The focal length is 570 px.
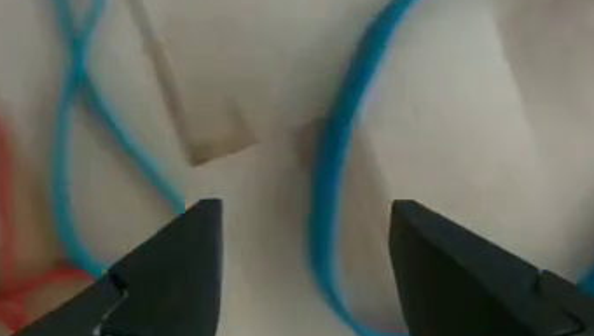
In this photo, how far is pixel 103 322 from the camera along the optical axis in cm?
6.1

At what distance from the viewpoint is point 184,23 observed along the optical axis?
13.1 cm

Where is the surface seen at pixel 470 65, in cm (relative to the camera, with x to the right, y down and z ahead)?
(4.6, -2.7, 15.1)

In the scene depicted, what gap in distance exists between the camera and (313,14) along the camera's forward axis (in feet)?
0.456

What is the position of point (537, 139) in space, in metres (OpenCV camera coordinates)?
(0.065, -0.008, 0.157)

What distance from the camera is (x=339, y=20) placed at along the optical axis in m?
0.141

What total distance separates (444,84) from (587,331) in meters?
0.094

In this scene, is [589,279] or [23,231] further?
[589,279]

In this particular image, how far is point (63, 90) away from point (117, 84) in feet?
0.039

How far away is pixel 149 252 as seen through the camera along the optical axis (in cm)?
8.0

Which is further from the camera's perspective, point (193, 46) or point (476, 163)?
point (476, 163)

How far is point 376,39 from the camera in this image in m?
0.143

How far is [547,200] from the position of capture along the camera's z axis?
0.522 ft

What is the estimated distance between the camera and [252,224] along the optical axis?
0.454ft

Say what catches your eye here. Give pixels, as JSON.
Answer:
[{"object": "blue band", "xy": [549, 119]}]

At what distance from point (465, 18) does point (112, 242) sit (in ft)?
0.346

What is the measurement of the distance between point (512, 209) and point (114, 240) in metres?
0.103
